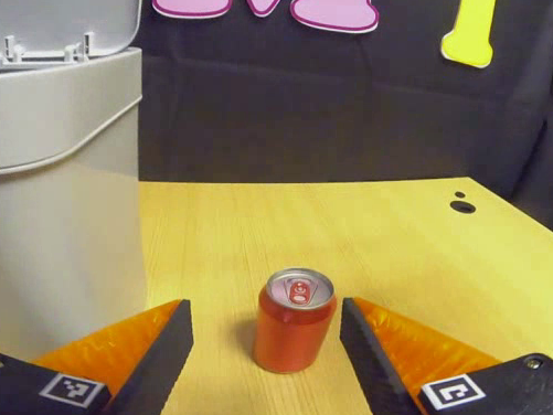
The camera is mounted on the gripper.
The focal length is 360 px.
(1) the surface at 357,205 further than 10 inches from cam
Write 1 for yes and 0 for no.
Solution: 1
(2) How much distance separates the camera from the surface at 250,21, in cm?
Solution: The camera is 44.7 centimeters from the surface at 250,21.
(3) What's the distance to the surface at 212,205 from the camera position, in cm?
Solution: I'd say 57.2 centimeters.
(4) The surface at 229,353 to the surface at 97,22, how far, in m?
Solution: About 0.366 meters apart.
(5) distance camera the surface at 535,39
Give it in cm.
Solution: Estimated at 57.5 centimeters.
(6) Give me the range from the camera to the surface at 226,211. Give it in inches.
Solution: Approximately 22.2 inches.
